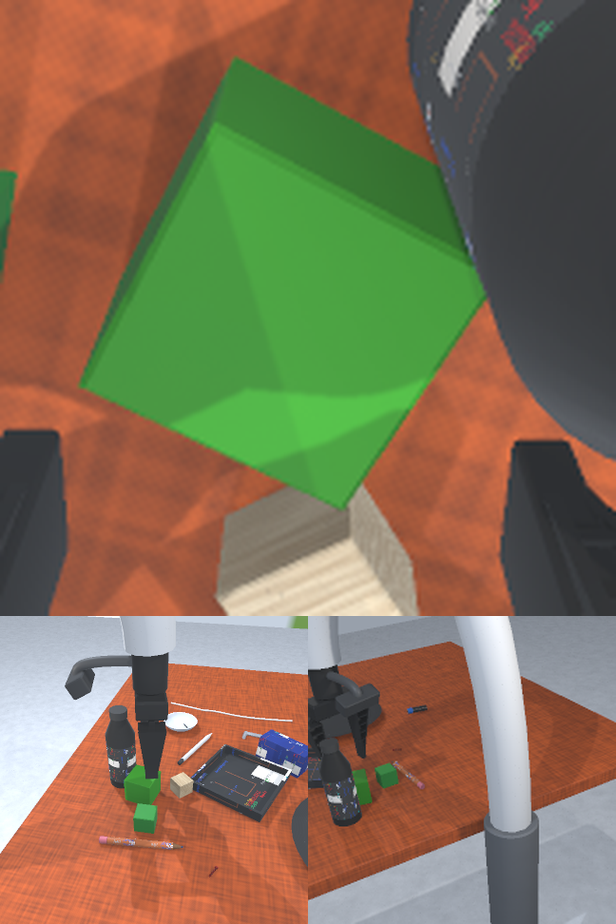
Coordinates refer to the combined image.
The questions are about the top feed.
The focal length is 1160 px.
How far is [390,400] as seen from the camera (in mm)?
182

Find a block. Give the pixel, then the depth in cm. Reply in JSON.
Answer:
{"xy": [289, 292], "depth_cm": 17.5}

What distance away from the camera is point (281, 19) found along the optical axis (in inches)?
8.13

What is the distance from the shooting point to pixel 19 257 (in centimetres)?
22.5

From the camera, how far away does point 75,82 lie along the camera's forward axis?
21.1cm

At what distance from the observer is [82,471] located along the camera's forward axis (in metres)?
0.244
